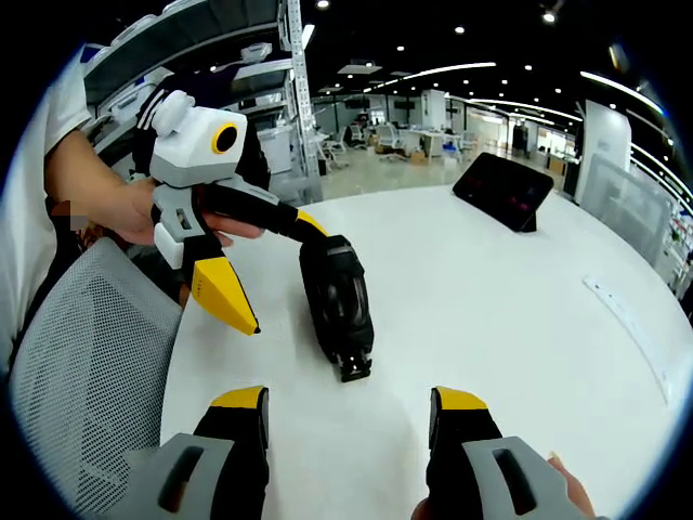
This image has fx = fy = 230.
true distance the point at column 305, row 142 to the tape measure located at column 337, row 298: 85 cm
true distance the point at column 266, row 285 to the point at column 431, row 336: 21 cm
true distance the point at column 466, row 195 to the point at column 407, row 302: 37 cm
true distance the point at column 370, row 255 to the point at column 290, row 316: 14 cm
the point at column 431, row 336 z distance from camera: 20 cm
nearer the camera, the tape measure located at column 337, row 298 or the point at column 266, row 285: the tape measure located at column 337, row 298
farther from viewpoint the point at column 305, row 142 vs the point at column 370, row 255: the point at column 305, row 142
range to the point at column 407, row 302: 24 cm
